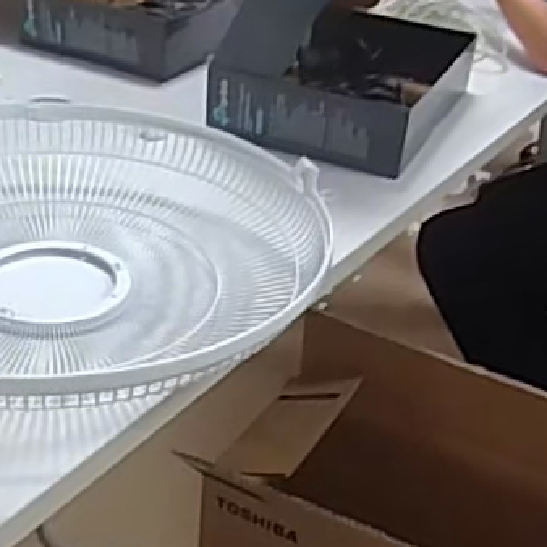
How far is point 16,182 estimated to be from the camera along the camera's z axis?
0.878 m

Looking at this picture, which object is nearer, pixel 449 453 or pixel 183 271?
pixel 183 271

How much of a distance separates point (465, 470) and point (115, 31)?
2.240 ft

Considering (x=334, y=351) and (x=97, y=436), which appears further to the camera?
(x=334, y=351)

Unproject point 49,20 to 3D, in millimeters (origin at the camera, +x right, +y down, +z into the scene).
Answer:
(-285, -321, 1212)

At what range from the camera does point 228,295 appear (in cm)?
77.1

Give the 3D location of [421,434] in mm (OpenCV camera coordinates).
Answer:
(168, 182, 1054)

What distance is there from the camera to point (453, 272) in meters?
1.645

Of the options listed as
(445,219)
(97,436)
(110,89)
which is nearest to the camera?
(97,436)

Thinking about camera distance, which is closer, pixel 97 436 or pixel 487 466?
pixel 97 436

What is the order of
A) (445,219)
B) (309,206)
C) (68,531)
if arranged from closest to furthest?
(309,206) < (68,531) < (445,219)

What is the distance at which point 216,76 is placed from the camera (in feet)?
3.359

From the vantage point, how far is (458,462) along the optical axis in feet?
3.442

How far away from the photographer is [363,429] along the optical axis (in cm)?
106.0

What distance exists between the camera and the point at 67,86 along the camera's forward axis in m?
1.138

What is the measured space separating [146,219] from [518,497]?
525 millimetres

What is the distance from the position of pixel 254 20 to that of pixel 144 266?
335 mm

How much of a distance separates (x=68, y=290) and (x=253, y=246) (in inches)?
6.43

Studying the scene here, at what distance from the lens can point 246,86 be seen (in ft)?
3.342

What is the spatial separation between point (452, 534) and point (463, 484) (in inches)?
2.37

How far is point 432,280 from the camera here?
165.6 cm

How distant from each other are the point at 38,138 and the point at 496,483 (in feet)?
2.106

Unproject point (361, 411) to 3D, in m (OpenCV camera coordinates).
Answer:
(0.100, 0.157, 1.059)
